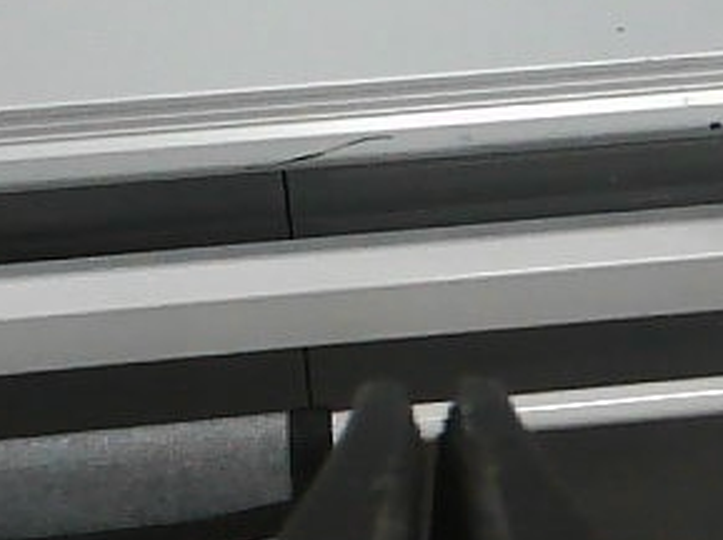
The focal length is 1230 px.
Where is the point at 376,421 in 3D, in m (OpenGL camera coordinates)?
(0.001, -0.012, -0.103)

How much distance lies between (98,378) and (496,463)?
23.8 cm

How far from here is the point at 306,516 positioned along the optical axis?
8.9 cm

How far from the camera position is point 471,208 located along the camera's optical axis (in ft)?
0.985

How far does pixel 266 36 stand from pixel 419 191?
5.7 cm

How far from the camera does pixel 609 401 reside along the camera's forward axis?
0.341m

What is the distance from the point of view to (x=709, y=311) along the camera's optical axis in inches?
12.72

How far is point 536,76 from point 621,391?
4.41 inches

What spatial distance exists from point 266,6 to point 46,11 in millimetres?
44

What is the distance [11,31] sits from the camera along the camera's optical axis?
0.832ft

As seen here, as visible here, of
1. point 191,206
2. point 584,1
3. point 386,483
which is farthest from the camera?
point 191,206

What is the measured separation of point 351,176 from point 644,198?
75mm

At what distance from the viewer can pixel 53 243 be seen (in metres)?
0.299

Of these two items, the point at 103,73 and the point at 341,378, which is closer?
the point at 103,73

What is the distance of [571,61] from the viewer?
26.5 centimetres

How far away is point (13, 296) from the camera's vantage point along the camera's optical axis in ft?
0.982

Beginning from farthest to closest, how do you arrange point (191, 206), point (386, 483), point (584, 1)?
point (191, 206), point (584, 1), point (386, 483)

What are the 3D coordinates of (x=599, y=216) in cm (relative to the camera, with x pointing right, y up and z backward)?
(6.0, 1.3, -30.7)

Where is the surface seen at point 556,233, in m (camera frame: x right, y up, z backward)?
(0.048, 0.009, -0.304)

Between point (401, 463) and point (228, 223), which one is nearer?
point (401, 463)

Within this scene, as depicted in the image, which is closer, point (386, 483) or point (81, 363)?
point (386, 483)

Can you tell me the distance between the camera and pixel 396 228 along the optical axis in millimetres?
305
